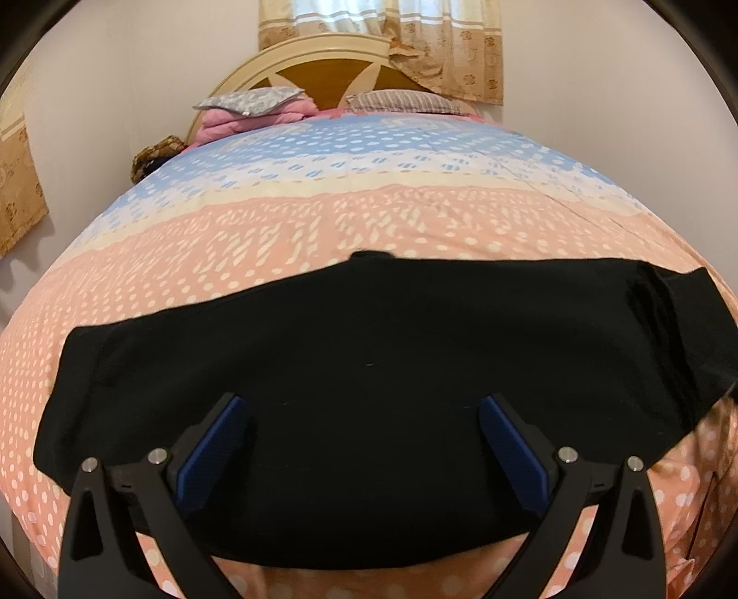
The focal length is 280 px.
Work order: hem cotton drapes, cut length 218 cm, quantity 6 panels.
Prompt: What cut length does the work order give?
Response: 218 cm

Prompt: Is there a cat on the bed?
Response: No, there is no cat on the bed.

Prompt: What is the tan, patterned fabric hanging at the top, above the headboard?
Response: Curtain

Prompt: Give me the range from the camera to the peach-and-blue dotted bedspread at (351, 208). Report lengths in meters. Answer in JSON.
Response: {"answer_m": 0.298}

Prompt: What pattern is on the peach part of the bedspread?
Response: Pale dots

